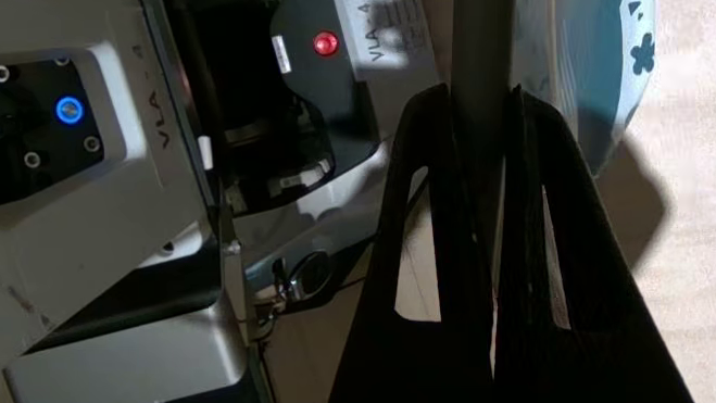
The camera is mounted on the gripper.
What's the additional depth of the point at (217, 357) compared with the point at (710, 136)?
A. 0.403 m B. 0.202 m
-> B. 0.202 m
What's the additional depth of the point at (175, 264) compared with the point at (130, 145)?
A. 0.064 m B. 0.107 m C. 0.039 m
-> A. 0.064 m
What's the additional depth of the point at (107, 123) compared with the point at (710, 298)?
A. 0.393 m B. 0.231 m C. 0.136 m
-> C. 0.136 m
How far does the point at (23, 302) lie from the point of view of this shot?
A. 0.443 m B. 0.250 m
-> B. 0.250 m
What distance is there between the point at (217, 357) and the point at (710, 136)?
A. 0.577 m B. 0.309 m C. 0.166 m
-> B. 0.309 m
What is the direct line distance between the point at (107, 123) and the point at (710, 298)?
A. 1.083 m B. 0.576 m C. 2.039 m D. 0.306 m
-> D. 0.306 m
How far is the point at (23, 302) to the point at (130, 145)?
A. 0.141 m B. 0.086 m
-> A. 0.141 m
